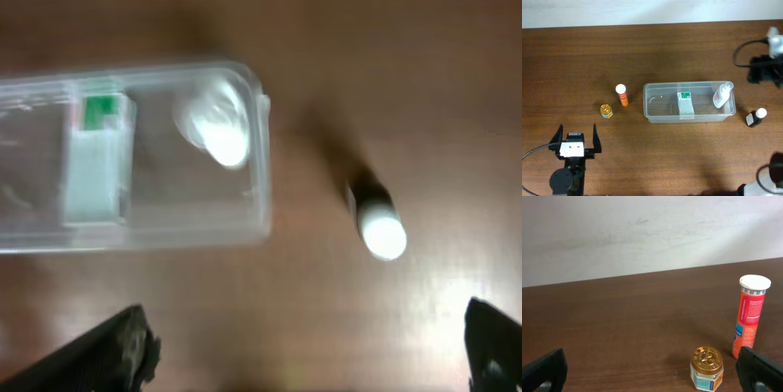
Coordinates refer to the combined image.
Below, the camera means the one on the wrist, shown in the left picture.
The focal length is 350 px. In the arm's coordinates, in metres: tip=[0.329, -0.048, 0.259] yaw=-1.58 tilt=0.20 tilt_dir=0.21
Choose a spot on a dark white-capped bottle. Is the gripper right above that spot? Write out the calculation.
Dark white-capped bottle: pixel (374, 221)
Going straight down, the gripper lands at: (306, 169)
Gap right in the image ~ 0.051 m
Gap up in the image ~ -0.021 m
Image right, in the arm's axes = (cos(yaw), sin(yaw)) = (cos(-1.58), sin(-1.58)) = (-0.009, -1.000)
Image up, in the arm's axes = (-sin(yaw), cos(yaw)) = (1.000, -0.009)
Move = gap right * image right + gap up * image up = 0.051 * (-0.009, -1.000) + (-0.021) * (1.000, -0.009) = (-0.021, -0.051) m
Goal = tip + move = (0.329, -0.048) + (-0.021, -0.051) = (0.308, -0.099) m
Length of the move = sqrt((-0.021)**2 + (-0.051)**2) = 0.055 m
Lined up (within 0.02 m)? 0.055 >= 0.02, so no
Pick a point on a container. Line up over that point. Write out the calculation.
Container: pixel (265, 163)
Going straight down, the gripper lands at: (306, 169)
Gap right in the image ~ -0.041 m
Gap up in the image ~ 0.006 m
Image right, in the arm's axes = (cos(yaw), sin(yaw)) = (cos(-1.58), sin(-1.58)) = (-0.009, -1.000)
Image up, in the arm's axes = (-sin(yaw), cos(yaw)) = (1.000, -0.009)
Move = gap right * image right + gap up * image up = -0.041 * (-0.009, -1.000) + 0.006 * (1.000, -0.009) = (0.006, 0.041) m
Goal = tip + move = (0.329, -0.048) + (0.006, 0.041) = (0.335, -0.007) m
Length of the move = sqrt(0.006**2 + 0.041**2) = 0.041 m
Already lined up (within 0.02 m)? 0.041 >= 0.02, so no
